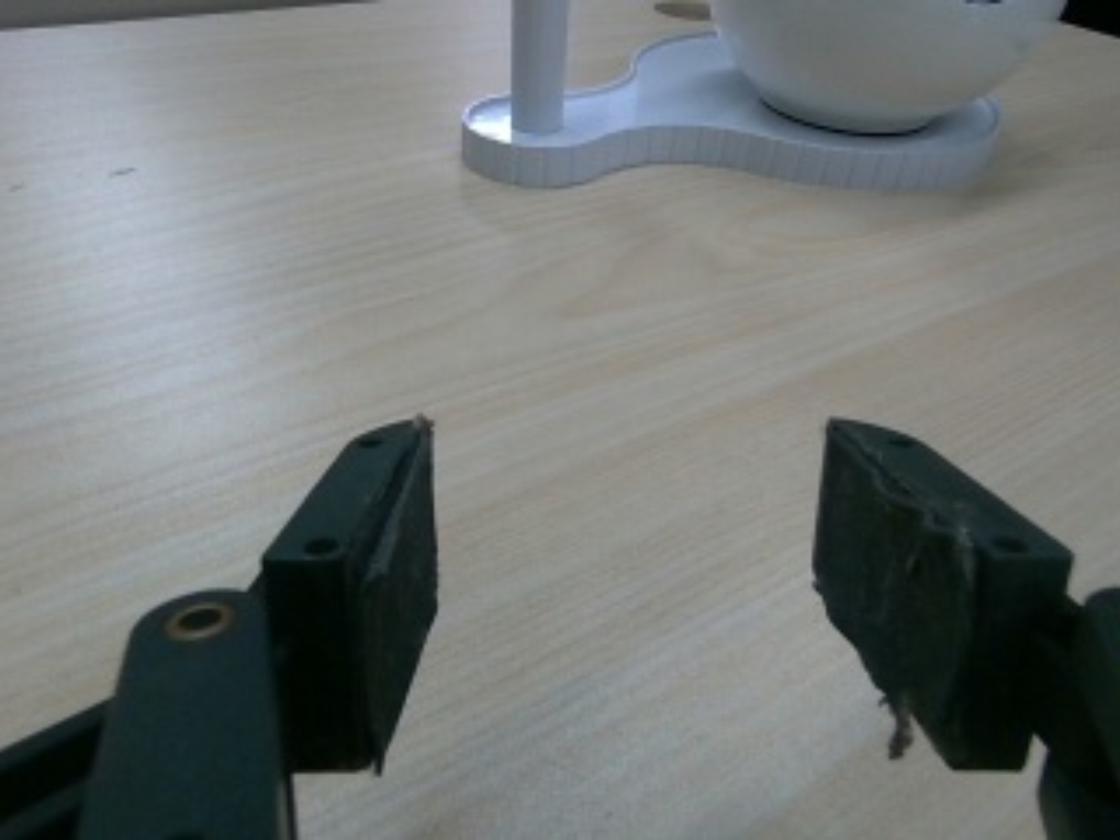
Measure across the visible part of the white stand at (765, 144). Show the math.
Real size ≈ 17.5 cm
Edge pixels: (513, 86), (940, 185)
Size in pixels = √((940 - 513)² + (185 - 86)²) = 438 px
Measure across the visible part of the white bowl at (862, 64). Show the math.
Real size ≈ 10.2 cm
Edge pixels: (736, 66), (1016, 66)
Size in pixels = 1016 - 736 = 280 px
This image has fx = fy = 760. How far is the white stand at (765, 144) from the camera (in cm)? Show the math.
Distance = focal length × real size / size in pixels = 760 × 17.5 / 438 = 30.4 cm
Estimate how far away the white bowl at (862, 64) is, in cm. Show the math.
Distance = focal length × real size / size in pixels = 760 × 10.2 / 280 = 27.7 cm
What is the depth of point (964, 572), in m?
0.071
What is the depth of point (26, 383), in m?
0.181
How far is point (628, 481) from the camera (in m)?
0.171
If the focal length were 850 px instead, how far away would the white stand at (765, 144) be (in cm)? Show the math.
Distance = focal length × real size / size in pixels = 850 × 17.5 / 438 = 34.0 cm
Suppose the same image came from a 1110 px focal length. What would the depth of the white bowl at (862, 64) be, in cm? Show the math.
Distance = focal length × real size / size in pixels = 1110 × 10.2 / 280 = 40.4 cm
